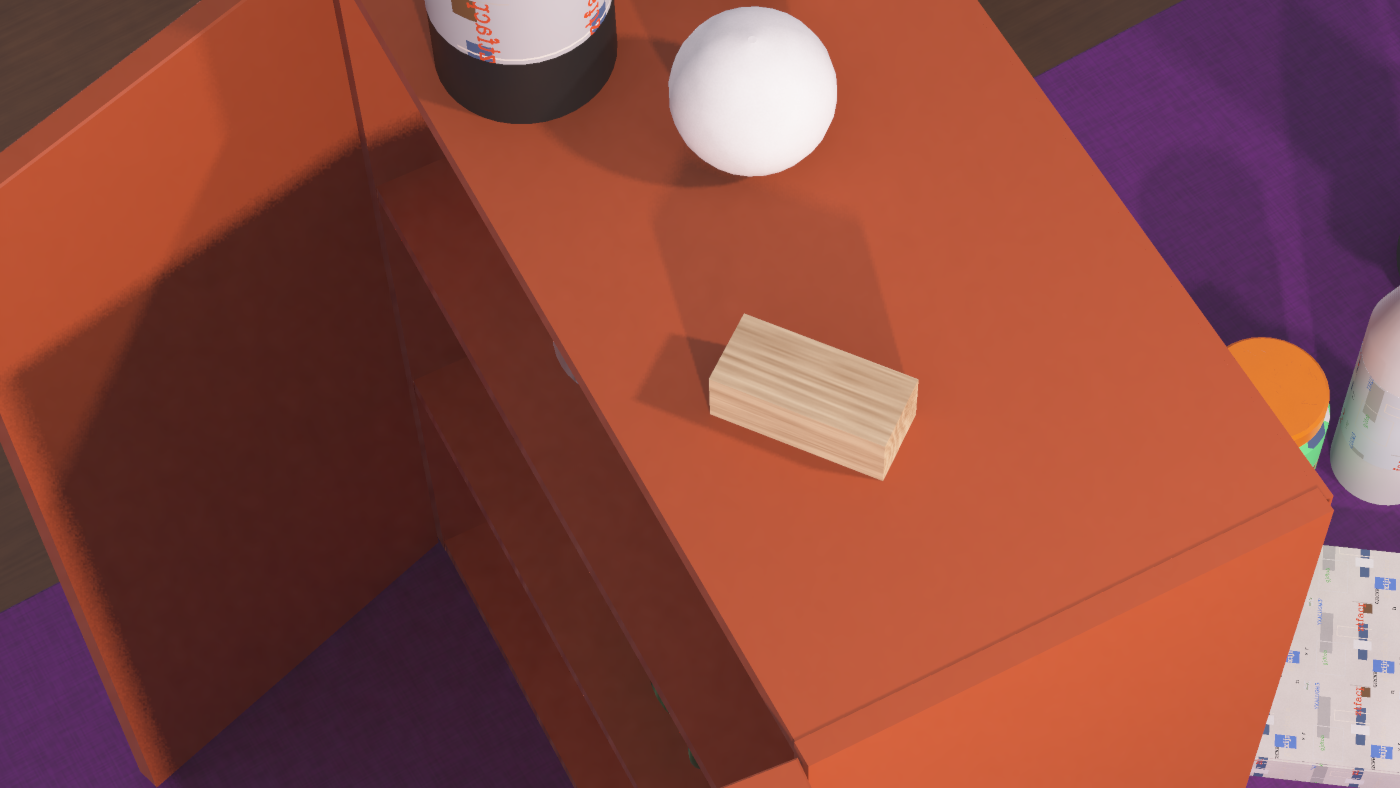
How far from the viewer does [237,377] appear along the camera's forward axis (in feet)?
4.888

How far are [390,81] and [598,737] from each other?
449 millimetres

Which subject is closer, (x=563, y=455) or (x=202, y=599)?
(x=563, y=455)

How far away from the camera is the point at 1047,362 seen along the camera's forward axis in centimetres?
120.1

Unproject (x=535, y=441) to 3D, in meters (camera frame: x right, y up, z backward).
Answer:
(-0.074, -0.021, -1.391)

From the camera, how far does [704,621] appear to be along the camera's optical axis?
1343mm

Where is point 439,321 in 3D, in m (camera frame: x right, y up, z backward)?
(-0.132, 0.037, -1.583)

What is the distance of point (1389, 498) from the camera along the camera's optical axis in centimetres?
177.0

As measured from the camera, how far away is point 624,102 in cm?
126.9

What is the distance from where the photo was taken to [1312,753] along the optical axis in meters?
1.674

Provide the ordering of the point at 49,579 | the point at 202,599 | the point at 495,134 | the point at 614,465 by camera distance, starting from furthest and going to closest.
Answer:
1. the point at 49,579
2. the point at 202,599
3. the point at 614,465
4. the point at 495,134

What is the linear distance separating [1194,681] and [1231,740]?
92 millimetres

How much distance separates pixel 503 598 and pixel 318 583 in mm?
112

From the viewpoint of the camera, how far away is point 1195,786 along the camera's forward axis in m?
1.347

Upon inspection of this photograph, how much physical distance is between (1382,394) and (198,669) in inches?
25.73

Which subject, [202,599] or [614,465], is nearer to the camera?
[614,465]

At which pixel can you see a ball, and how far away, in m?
(752, 91), 1.196 m

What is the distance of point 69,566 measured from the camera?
1482 millimetres
